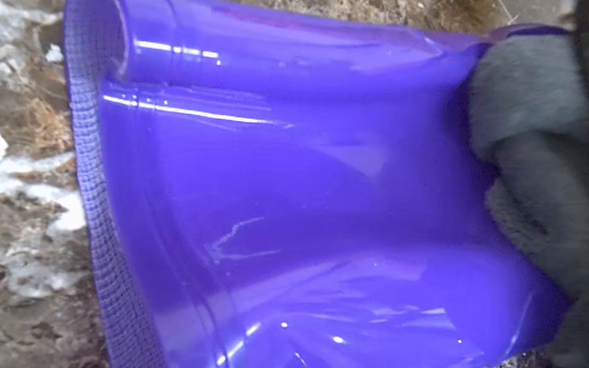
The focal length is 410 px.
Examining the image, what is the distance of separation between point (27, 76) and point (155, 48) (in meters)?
0.044

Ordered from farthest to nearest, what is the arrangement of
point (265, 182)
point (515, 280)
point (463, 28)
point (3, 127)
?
point (463, 28), point (515, 280), point (265, 182), point (3, 127)

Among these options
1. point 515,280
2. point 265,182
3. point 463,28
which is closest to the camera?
point 265,182

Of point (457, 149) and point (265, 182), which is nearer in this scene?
point (265, 182)

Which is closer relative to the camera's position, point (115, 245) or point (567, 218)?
point (115, 245)

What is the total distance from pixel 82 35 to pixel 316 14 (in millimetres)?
115

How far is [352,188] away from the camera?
16.7cm

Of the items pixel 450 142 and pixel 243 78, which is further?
pixel 450 142

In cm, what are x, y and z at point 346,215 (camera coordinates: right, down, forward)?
(1.7, 1.1, 15.9)

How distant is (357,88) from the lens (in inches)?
6.17

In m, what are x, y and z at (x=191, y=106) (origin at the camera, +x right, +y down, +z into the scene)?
(-0.034, -0.023, 0.129)

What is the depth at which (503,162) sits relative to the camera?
0.618ft

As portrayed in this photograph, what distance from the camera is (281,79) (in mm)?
132

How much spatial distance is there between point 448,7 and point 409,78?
129 mm

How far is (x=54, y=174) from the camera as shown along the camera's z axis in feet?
0.349

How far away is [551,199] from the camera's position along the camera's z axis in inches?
6.82

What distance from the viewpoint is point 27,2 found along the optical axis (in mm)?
114

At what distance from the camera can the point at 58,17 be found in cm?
12.0

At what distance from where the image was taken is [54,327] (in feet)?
0.315

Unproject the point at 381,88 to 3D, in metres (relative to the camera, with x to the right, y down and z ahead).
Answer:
(0.029, -0.032, 0.166)

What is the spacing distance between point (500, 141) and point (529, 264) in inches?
1.85
